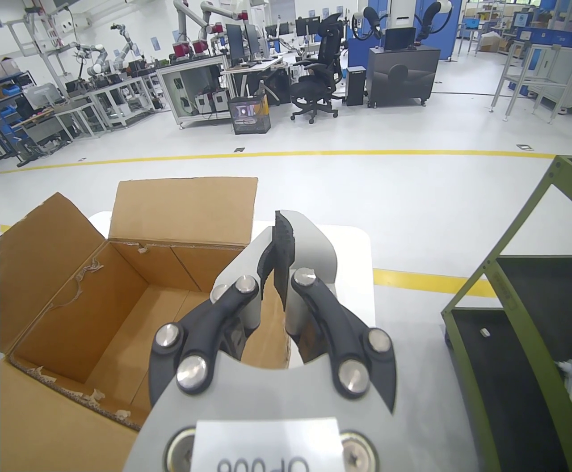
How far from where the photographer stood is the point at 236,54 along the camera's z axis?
8.526 ft

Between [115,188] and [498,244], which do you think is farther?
[115,188]

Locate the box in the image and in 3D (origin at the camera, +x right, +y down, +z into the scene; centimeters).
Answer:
(147, 308), at (-29.0, 17.5, 46.2)

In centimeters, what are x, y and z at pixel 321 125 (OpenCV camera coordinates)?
(55.5, -135.6, 277.9)

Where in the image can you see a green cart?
[504, 322]

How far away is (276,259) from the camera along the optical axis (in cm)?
11.8

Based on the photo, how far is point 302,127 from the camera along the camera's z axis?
2.80 metres

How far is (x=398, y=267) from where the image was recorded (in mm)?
1158

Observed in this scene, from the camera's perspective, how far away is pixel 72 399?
0.21m

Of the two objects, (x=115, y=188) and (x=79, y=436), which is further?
(x=115, y=188)

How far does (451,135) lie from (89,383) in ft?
10.32

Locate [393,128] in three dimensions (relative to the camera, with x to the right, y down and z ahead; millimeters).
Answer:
(1351, -1197, 2475)

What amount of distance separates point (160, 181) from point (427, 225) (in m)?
1.51

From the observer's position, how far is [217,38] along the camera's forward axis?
2950 mm

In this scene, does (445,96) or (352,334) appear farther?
(445,96)

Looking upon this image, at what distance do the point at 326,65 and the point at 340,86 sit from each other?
3.535 feet

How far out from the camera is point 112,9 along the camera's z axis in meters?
4.35

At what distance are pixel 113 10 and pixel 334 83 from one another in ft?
18.88

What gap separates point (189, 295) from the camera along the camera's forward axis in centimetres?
46.9
